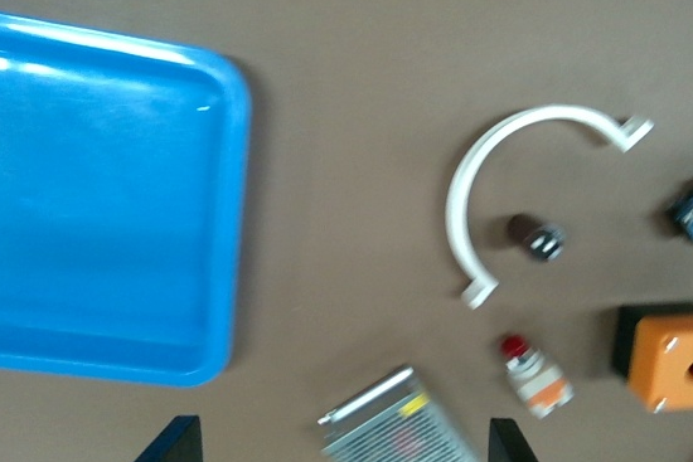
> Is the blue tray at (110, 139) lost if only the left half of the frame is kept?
no
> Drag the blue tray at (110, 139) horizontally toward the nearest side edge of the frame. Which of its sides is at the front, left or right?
left
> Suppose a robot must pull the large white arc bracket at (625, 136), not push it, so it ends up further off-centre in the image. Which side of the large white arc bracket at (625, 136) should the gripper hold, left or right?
right
